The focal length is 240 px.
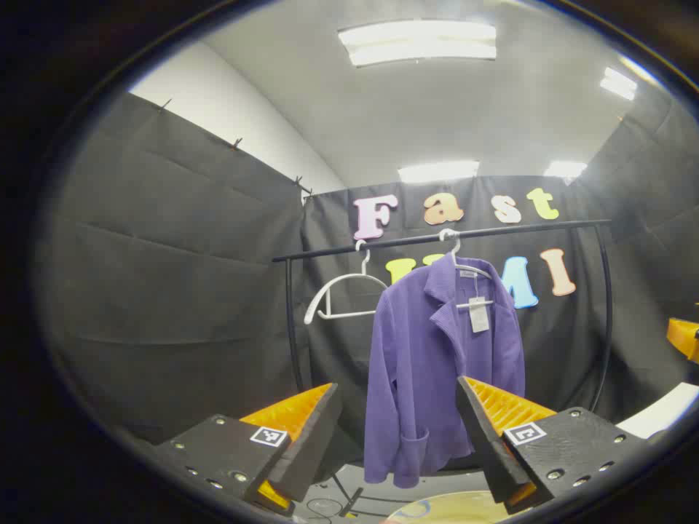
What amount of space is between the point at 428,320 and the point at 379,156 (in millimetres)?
3128

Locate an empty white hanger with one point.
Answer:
[343, 291]

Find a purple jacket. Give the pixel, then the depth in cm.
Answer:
[434,364], 40.9 cm

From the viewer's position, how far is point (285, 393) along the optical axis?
961 millimetres

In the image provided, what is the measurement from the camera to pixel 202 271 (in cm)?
82.4

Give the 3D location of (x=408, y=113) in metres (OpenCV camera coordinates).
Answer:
(0.582, -1.941, 2.085)

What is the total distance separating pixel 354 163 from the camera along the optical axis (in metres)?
3.167

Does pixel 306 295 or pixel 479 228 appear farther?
pixel 306 295

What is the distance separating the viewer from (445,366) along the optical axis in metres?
0.407

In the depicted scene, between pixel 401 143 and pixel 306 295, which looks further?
pixel 401 143

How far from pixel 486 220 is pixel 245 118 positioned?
7.208 ft

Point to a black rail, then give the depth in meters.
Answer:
(434, 238), 0.521 meters

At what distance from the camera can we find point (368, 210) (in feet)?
4.660

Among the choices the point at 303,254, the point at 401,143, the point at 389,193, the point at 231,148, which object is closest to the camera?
the point at 303,254

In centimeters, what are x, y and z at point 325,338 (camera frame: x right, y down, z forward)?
(-13.0, 43.3, 111.8)

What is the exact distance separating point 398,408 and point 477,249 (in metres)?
0.969

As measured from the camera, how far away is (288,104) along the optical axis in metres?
2.024

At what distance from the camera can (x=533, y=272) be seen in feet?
2.856

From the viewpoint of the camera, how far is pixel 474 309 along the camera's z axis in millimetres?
495

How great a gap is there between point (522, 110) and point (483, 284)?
2656mm
